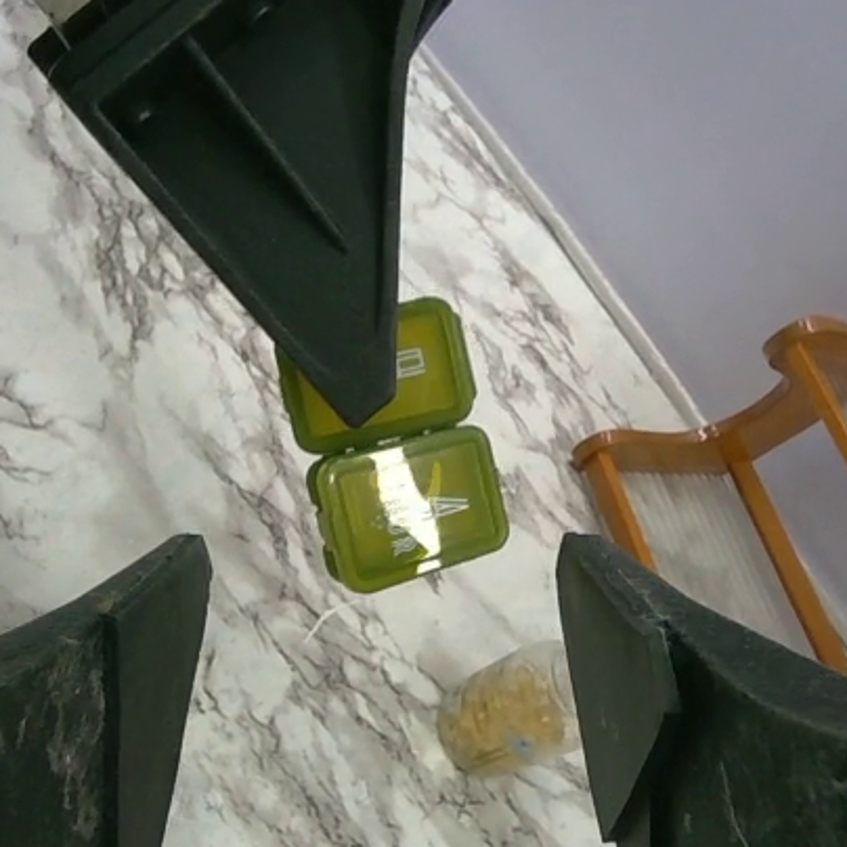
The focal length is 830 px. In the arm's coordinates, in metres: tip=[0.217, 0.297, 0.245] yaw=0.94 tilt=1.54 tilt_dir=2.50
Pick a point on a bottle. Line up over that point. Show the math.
Bottle: pixel (508, 720)
Spot straight below the gripper: (75, 820)
Gap right in the image ≈ 0.164 m
Gap up in the image ≈ 0.050 m
Image right, in the arm's axes = (cos(yaw), sin(yaw)) = (cos(0.94), sin(0.94)) = (0.590, 0.808)
Image up, in the arm's axes = (-sin(yaw), cos(yaw)) = (-0.808, 0.590)
Move = gap right · image right + gap up · image up = 0.164 · (0.590, 0.808) + 0.050 · (-0.808, 0.590) = (0.056, 0.162) m
New position = tip + move = (0.217, 0.297) + (0.056, 0.162) = (0.273, 0.459) m
Distance to move = √(0.056² + 0.162²) = 0.171 m
Already lined up (within 0.02 m)? 0.171 ≥ 0.02, so no
